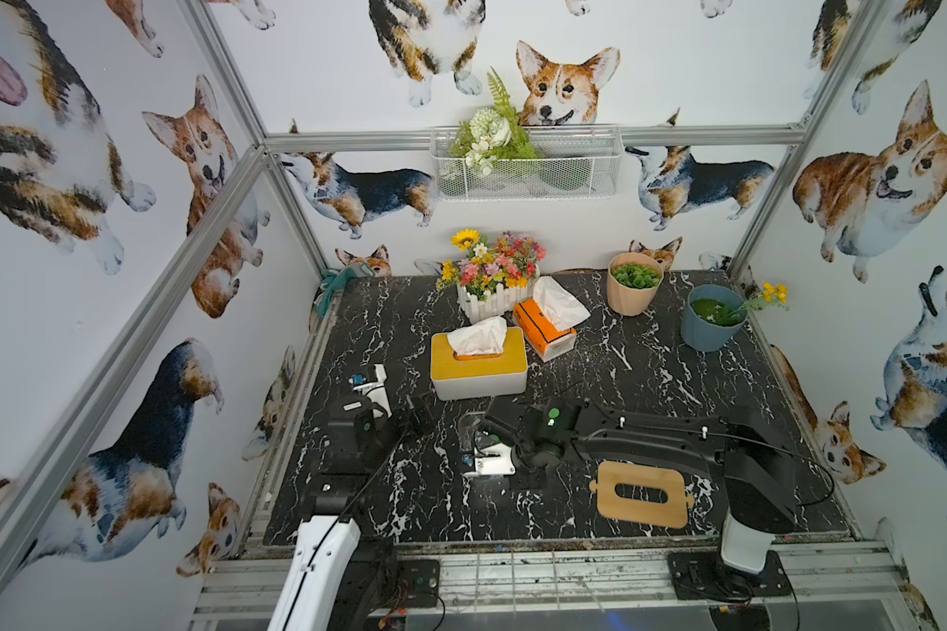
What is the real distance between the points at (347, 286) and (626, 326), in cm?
78.9
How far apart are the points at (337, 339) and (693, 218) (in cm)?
98.6
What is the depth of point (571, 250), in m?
1.226
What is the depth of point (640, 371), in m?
1.037
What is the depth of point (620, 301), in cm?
109.5
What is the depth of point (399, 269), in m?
1.262
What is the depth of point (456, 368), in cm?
93.6
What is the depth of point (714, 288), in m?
1.055
